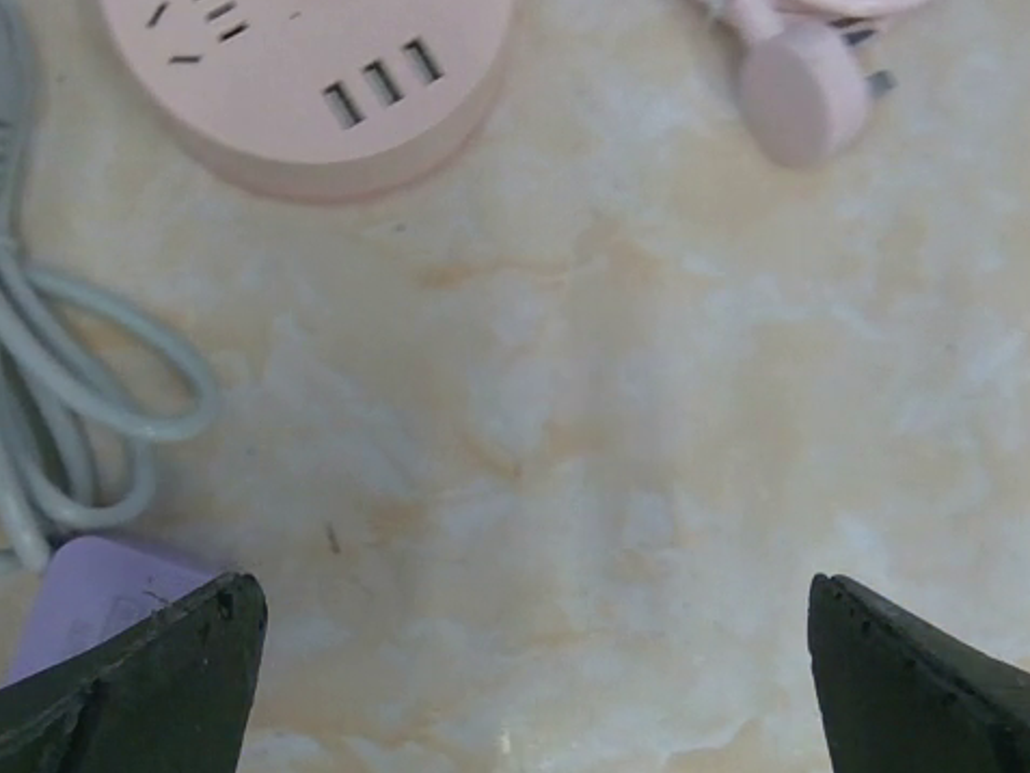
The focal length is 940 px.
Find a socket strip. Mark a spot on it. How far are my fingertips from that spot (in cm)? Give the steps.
Where the fingertips would meet: at (533, 601), depth ≈ 14.9 cm
Socket strip: at (318, 68), depth ≈ 24.0 cm
Forward = object depth - fingertip depth = 24.0 - 14.9 = 9.1 cm
Right of the fingertips ≈ -5.6 cm
Down from the fingertips ≈ -12.5 cm
Total distance = √(forward² + right² + down²) = √(9.1² + (-5.6)² + (-12.5)²) = 16.4 cm
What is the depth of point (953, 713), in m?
0.098
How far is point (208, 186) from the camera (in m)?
0.264
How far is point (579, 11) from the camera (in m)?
0.276
